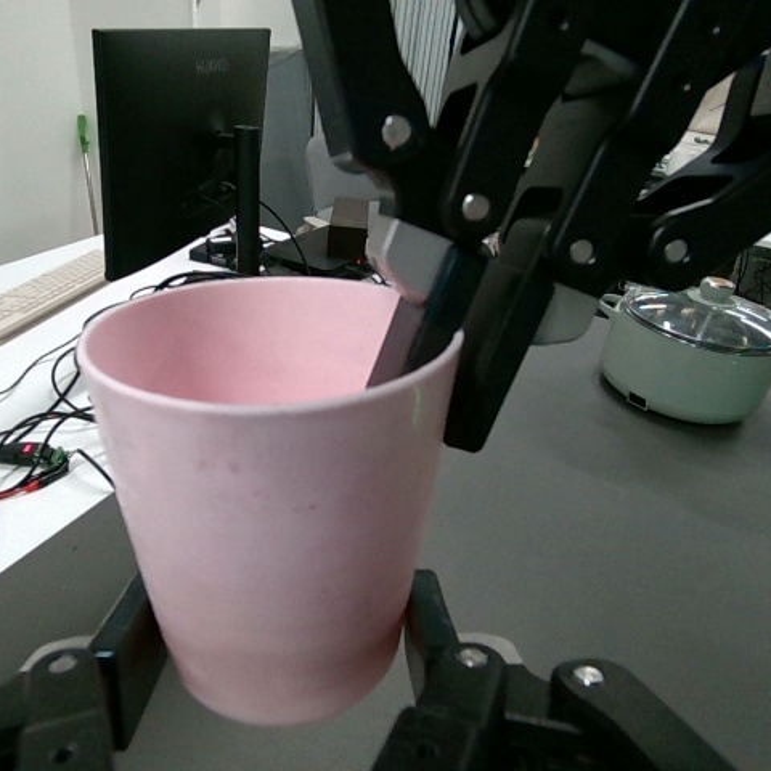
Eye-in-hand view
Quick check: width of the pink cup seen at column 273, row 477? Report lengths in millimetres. approx. 58 millimetres
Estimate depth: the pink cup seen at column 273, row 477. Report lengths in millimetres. approx. 92 millimetres
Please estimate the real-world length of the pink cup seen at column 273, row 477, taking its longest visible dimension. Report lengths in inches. approx. 3.8 inches
